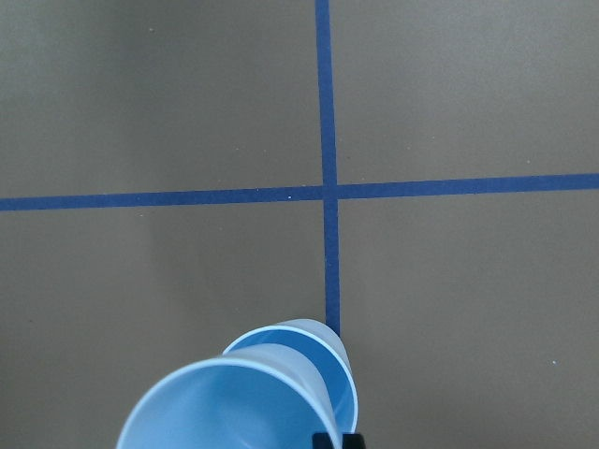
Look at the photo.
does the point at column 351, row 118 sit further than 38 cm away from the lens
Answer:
No
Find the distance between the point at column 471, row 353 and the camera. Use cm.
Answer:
About 27.9 cm
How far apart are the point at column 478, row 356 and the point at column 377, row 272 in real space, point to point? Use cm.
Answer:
About 8.3 cm
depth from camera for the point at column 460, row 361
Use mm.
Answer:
About 280 mm
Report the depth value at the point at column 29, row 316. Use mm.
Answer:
About 334 mm
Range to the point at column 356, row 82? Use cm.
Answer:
About 29.9 cm
